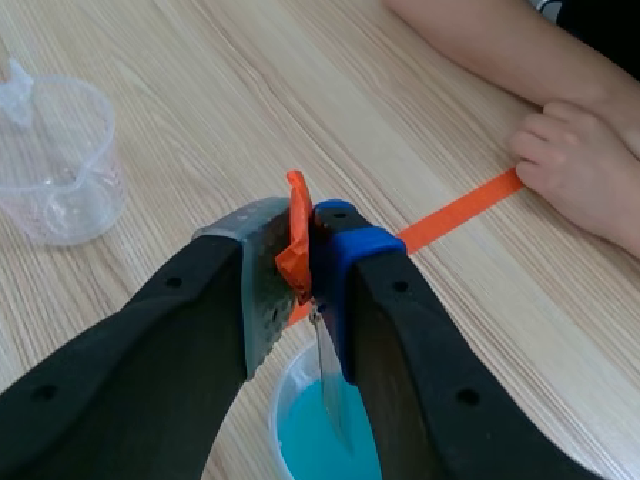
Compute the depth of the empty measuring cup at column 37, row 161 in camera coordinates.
41.2 cm from the camera.
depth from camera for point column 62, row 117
Point column 62, row 117 sits about 39.0 cm away.
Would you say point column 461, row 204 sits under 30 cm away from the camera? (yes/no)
no
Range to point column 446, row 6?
That's 48.1 cm.
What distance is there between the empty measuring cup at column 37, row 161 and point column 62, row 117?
My estimate is 4.4 cm.
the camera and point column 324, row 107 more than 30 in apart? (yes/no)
no
